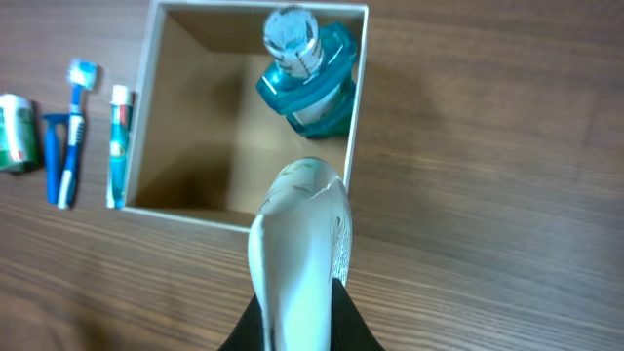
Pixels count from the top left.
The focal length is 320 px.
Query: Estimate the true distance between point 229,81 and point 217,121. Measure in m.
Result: 0.048 metres
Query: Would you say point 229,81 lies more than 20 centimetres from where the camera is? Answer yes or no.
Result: yes
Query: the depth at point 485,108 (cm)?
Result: 32.2 centimetres
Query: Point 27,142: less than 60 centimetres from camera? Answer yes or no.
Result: yes
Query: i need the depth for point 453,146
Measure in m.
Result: 0.325 metres
